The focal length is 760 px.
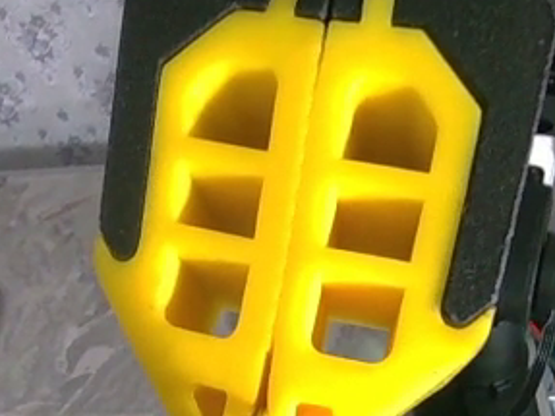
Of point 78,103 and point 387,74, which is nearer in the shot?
point 387,74

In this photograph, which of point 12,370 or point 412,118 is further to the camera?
point 12,370

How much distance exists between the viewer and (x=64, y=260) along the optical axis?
596 mm

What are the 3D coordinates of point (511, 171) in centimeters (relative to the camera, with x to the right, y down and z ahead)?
(2.7, -0.4, 9.0)

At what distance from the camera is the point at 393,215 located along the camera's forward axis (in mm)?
94

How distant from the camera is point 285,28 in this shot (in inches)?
3.68

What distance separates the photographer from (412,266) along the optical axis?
0.091 m

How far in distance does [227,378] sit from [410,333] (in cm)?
2.3

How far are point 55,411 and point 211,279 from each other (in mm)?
419

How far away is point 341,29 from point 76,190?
0.609 m

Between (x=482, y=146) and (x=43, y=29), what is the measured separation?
679 mm

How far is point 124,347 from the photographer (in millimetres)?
515

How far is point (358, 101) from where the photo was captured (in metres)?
0.094

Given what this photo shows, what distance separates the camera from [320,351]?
96 millimetres

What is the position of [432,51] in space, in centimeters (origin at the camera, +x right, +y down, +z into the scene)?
(1.8, -1.8, 9.1)

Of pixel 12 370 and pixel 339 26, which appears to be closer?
pixel 339 26

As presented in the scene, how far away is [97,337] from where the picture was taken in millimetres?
525

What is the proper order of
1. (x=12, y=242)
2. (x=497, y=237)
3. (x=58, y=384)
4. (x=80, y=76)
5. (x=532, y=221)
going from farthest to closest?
1. (x=80, y=76)
2. (x=12, y=242)
3. (x=58, y=384)
4. (x=532, y=221)
5. (x=497, y=237)

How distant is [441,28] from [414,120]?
0.012 meters

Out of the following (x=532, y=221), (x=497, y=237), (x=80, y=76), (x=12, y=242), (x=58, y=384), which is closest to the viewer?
(x=497, y=237)

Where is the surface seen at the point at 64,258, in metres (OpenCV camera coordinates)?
(-0.171, 0.041, 0.598)

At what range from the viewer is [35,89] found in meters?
0.744

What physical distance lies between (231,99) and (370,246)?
1.05 inches
